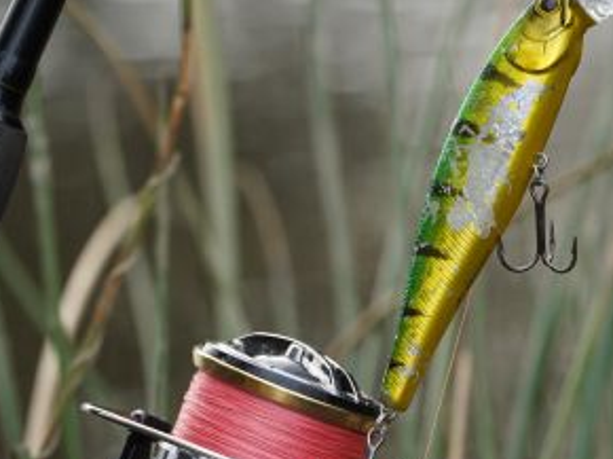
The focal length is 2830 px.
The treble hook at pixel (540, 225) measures 2 cm across.
